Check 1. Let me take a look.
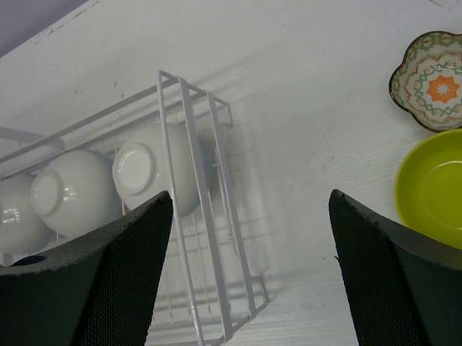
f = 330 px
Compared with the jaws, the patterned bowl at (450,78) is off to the right.
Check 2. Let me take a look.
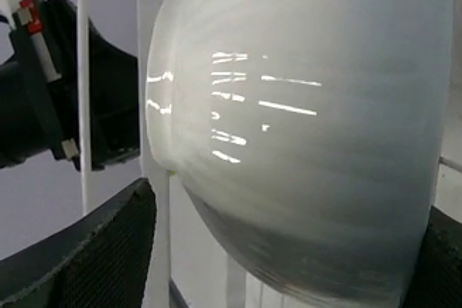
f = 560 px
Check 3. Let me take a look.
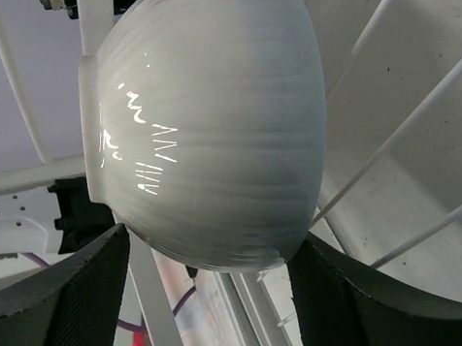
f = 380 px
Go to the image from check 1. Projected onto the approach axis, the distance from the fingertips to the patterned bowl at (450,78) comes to 7 inches.
